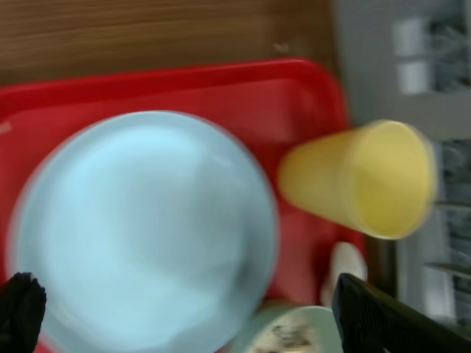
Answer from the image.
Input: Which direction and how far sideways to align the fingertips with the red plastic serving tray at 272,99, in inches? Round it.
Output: right by 3in
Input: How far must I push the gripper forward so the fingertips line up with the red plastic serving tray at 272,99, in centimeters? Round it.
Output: approx. 20cm
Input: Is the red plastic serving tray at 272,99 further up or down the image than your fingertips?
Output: up
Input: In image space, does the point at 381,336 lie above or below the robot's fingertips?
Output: below
